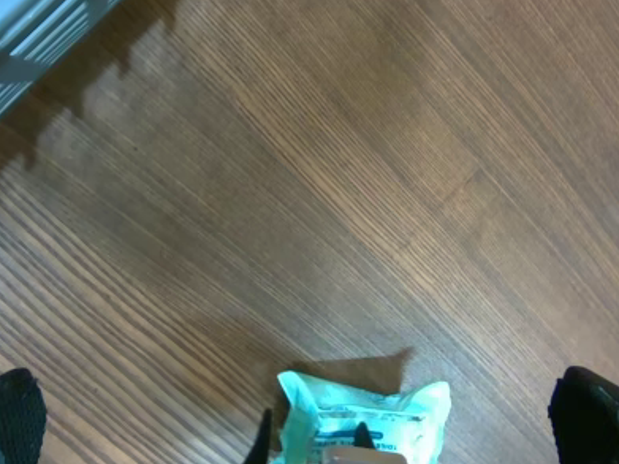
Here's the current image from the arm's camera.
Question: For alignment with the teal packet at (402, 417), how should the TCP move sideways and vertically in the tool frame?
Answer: Right: 7.0 centimetres, down: 20.9 centimetres

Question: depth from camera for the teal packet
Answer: About 35.4 centimetres

